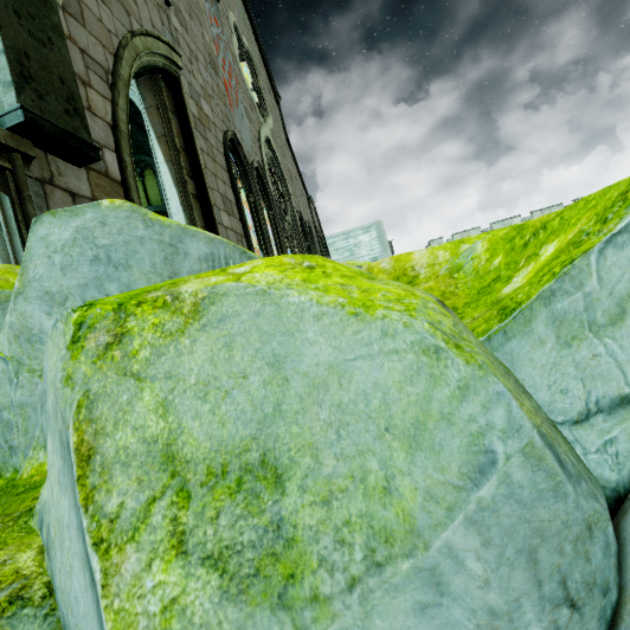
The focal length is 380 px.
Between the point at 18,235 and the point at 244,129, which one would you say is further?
the point at 244,129

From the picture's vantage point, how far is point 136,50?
6.47 m

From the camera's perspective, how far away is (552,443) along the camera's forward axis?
0.93 meters

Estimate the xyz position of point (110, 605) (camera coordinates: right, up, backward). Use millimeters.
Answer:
(-435, -619, -755)

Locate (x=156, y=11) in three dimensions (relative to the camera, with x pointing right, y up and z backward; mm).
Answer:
(-3155, 6003, -7881)

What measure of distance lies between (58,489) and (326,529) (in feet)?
2.84

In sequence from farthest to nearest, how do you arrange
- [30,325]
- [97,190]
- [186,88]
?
1. [186,88]
2. [97,190]
3. [30,325]

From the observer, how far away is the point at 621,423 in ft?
3.91

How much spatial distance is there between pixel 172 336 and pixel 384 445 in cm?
76

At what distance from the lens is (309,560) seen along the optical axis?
81 centimetres

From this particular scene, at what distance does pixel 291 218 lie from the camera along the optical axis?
726 inches

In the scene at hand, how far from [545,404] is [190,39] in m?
11.9

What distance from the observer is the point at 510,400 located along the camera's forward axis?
0.92 meters

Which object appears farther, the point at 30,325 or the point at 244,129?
the point at 244,129

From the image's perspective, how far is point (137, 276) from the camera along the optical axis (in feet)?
9.31

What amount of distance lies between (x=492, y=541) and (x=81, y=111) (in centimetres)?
526

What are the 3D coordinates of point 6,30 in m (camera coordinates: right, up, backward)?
(-2.78, 2.55, -3.52)

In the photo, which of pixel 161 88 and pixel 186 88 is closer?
pixel 161 88

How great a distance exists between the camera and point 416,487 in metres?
0.87

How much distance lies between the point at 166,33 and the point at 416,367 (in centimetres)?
972

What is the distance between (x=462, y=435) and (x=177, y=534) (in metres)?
0.72

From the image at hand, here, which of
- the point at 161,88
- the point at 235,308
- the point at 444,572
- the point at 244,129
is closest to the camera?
the point at 444,572

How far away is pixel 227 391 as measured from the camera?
1.12 m
